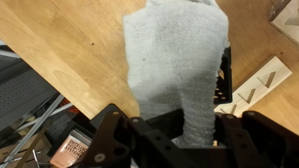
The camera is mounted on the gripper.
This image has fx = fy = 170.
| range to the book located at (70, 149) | 88.2 cm |
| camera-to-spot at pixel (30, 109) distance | 99.0 cm |
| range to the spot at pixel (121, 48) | 36.2 cm |
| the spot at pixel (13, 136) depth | 141.0 cm |
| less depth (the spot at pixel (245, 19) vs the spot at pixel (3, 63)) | the spot at pixel (245, 19) |
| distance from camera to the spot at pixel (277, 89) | 36.4 cm |
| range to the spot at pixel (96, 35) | 35.7 cm |
